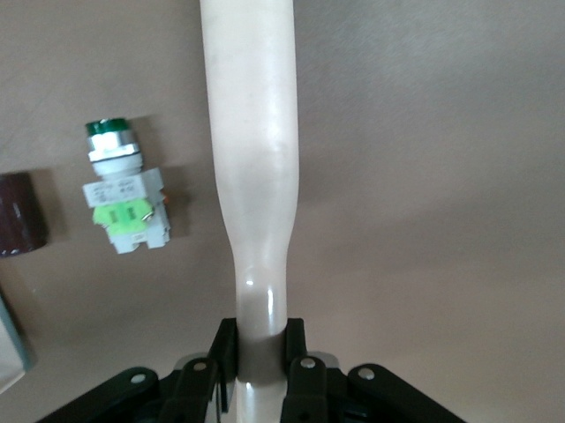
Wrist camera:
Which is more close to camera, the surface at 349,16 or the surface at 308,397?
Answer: The surface at 308,397.
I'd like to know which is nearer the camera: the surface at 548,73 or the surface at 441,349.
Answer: The surface at 548,73.
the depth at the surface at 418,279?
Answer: 23.7 centimetres.
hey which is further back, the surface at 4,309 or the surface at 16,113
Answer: The surface at 4,309.
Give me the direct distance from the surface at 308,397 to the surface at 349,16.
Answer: 19.2 centimetres.
